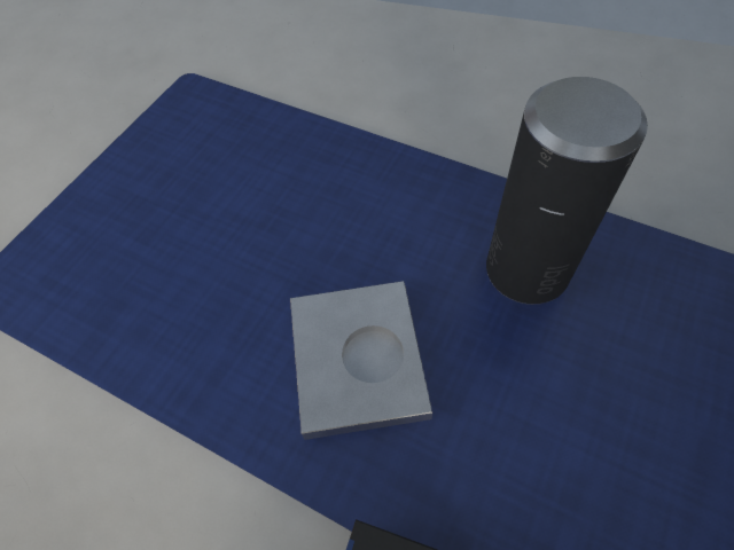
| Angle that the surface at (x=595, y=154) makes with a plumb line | 45° |
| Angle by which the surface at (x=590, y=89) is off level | 0° |
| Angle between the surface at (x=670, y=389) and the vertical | 90° |
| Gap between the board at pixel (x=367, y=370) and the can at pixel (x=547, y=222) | 5.4 centimeters |
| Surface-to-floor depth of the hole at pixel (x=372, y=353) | 0.7 centimeters |
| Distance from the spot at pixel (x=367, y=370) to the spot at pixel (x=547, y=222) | 13.0 centimeters |
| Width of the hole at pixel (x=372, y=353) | 3.6 centimeters |
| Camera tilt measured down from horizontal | 58° |
